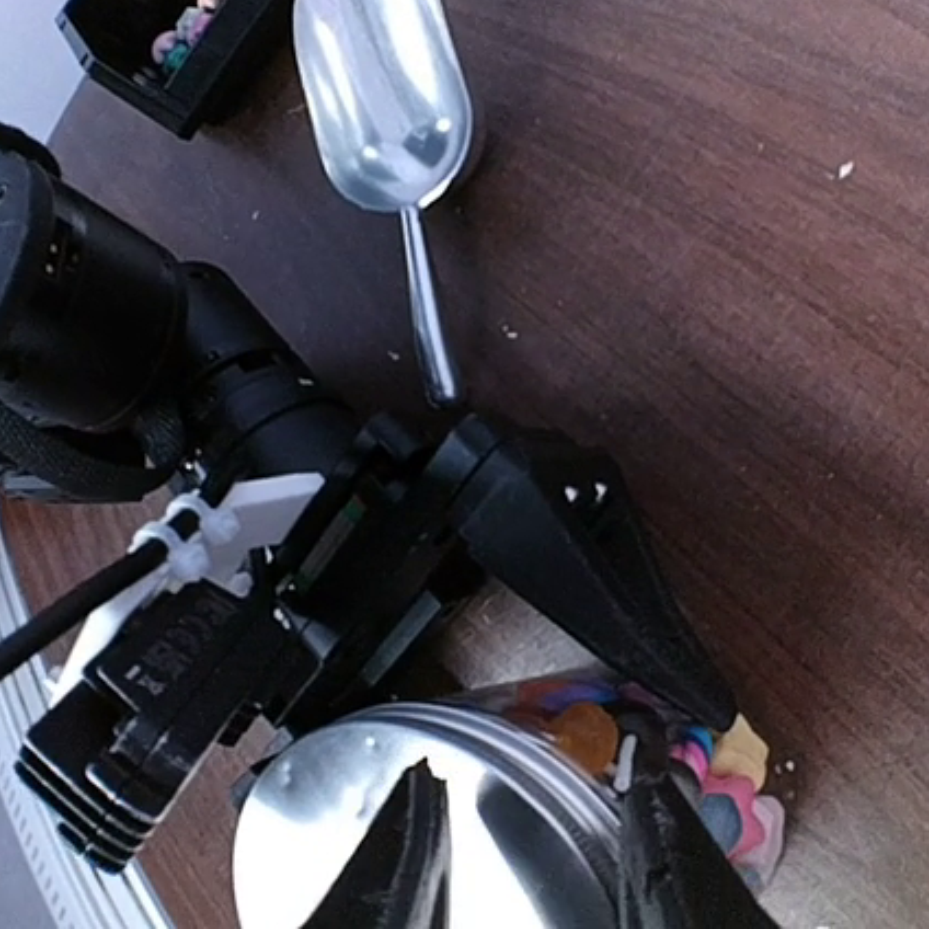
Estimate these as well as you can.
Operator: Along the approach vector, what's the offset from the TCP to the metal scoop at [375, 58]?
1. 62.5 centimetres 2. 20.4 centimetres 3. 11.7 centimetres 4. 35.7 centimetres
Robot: 2. 20.4 centimetres
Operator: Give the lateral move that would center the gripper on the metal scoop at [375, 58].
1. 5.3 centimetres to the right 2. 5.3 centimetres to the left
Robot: 2. 5.3 centimetres to the left
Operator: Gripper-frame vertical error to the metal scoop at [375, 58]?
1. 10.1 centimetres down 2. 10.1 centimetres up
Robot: 2. 10.1 centimetres up
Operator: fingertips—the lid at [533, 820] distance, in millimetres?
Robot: 7 millimetres
